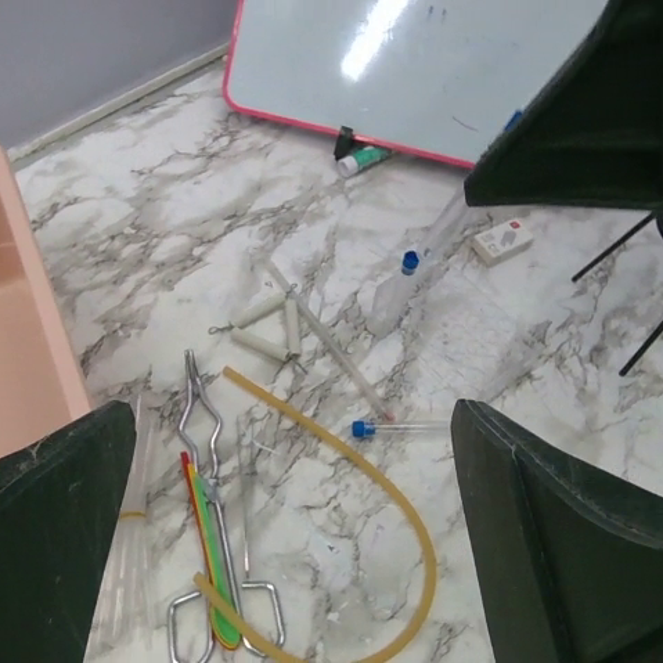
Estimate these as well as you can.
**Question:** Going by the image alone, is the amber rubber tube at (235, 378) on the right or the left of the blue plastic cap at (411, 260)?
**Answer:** left

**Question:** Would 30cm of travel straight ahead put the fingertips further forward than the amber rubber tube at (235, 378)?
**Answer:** yes

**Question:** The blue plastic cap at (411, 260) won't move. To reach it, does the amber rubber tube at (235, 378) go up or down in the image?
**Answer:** up

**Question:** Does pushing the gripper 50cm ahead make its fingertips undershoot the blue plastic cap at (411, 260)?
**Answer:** no

